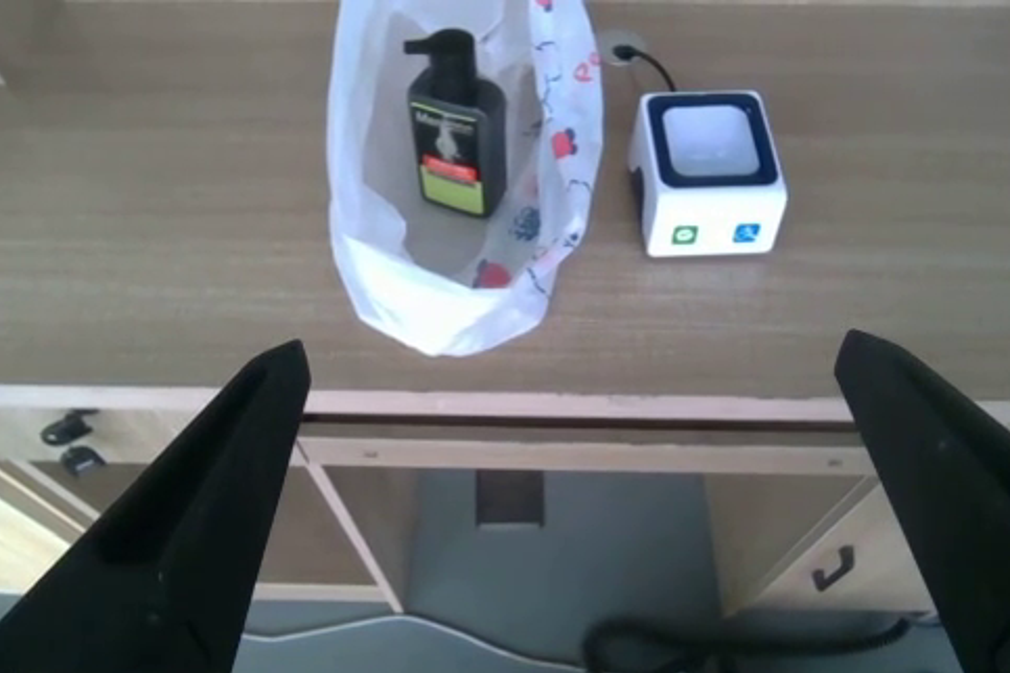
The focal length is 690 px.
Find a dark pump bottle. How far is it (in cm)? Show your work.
Location: (456, 103)
Opposite edges: (412, 127), (504, 120)
Size in pixels = √((504 − 412)² + (127 − 120)²) = 92 px
Real size ≈ 6.5 cm
Distance from the camera = focal length × real size ÷ size in pixels = 690 × 6.5 ÷ 92 = 48.8 cm
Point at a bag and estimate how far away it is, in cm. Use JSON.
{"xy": [471, 302], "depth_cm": 38.5}
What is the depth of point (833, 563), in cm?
78.2
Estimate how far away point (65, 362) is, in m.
0.462
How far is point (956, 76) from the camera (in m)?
0.634
